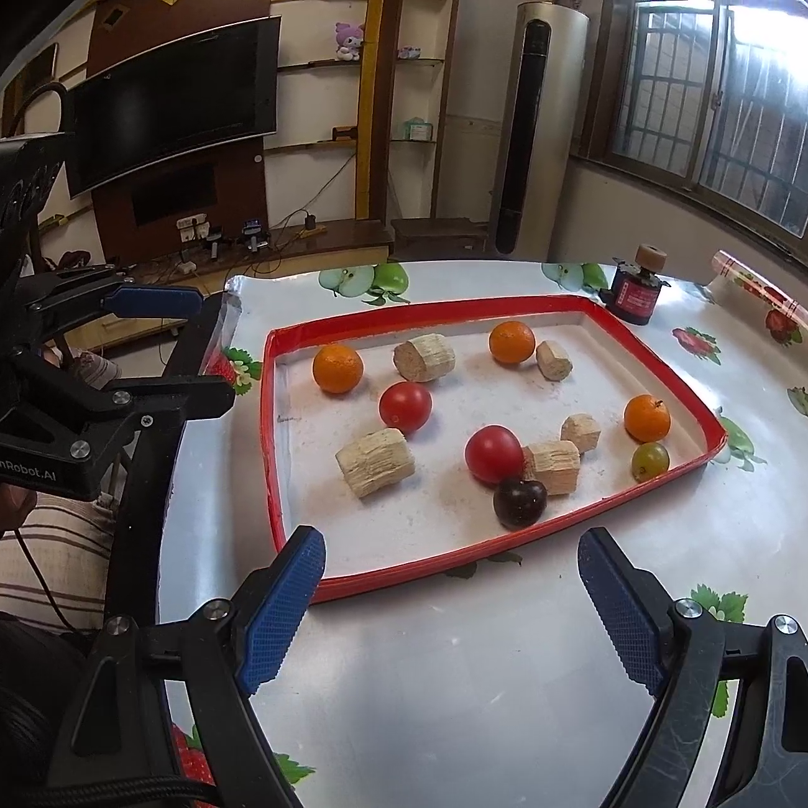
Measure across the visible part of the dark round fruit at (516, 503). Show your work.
Physical span ≈ 2.7 cm
Opposite edges: (493, 503), (546, 503)
Apparent span = 546 − 493 = 53 px
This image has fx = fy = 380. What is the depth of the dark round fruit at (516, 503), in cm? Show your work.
Distance from the camera = focal length × physical span / apparent span = 380 × 2.7 / 53 = 19.4 cm
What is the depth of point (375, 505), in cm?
20.2
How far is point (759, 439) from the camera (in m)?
0.275
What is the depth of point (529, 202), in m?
1.676
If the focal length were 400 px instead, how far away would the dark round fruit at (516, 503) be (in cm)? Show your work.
Distance from the camera = focal length × physical span / apparent span = 400 × 2.7 / 53 = 20.4 cm
